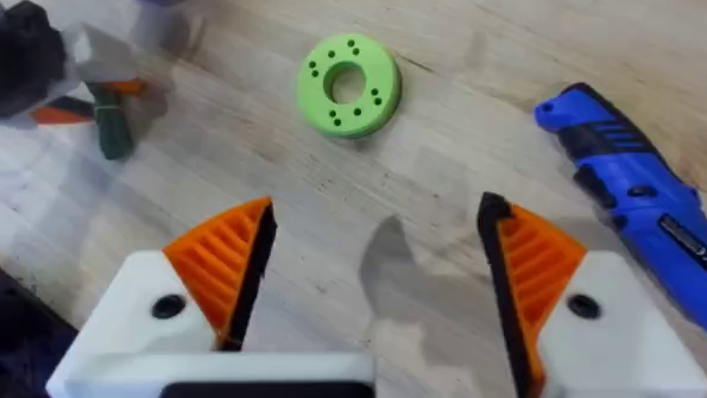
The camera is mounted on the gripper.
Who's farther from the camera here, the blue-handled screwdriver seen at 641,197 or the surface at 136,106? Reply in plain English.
Between the blue-handled screwdriver seen at 641,197 and the surface at 136,106, the one lying at greater depth is the surface at 136,106.
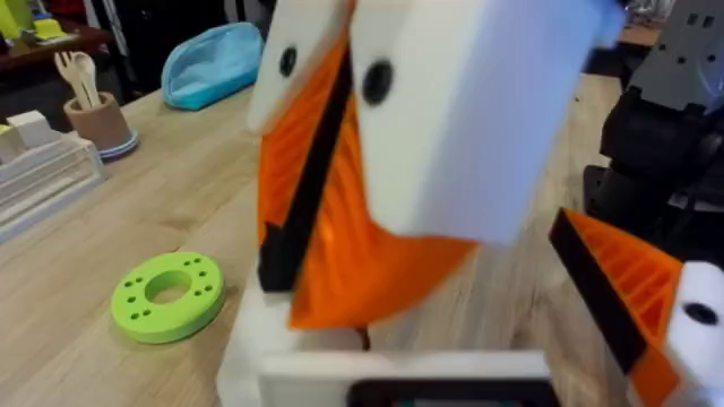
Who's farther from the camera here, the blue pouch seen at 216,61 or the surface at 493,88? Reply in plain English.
Between the blue pouch seen at 216,61 and the surface at 493,88, the one lying at greater depth is the blue pouch seen at 216,61.
